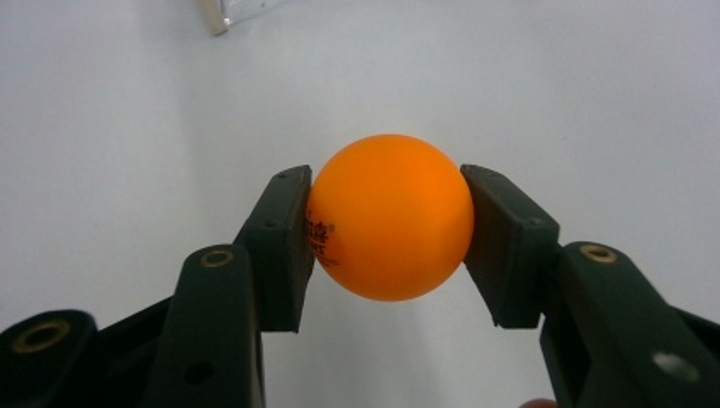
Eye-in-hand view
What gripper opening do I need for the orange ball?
about 4.1 centimeters
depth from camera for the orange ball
about 8.4 centimeters
